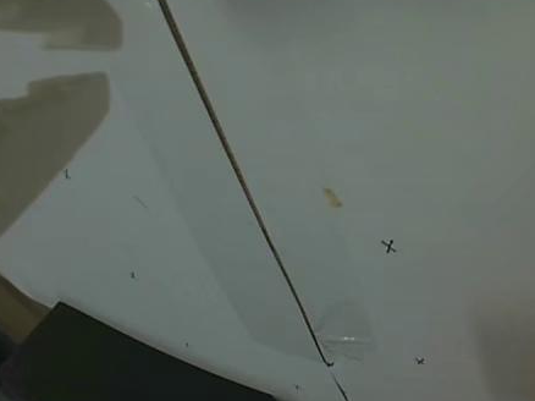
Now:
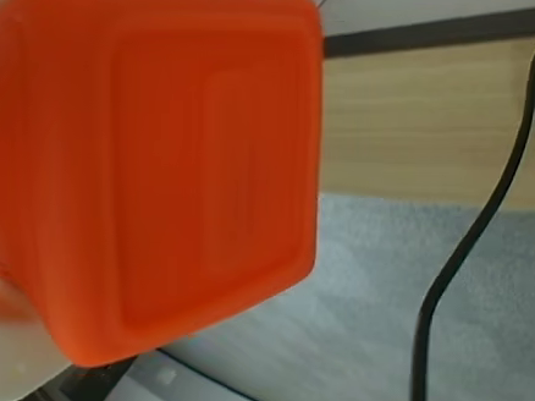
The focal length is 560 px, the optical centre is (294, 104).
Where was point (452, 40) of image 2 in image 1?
out of view
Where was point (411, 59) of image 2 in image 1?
out of view
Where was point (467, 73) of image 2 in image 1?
out of view
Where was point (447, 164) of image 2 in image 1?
out of view
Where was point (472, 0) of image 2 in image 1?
out of view
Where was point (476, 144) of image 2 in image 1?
out of view
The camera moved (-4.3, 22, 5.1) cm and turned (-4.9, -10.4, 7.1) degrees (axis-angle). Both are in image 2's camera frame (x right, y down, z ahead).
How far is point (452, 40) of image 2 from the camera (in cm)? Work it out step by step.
Same point in image 1: out of view, so can't triangulate
Depth ≈ 19.8 cm
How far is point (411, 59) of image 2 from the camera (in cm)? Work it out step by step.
Same point in image 1: out of view, so can't triangulate
Depth ≈ 29.1 cm
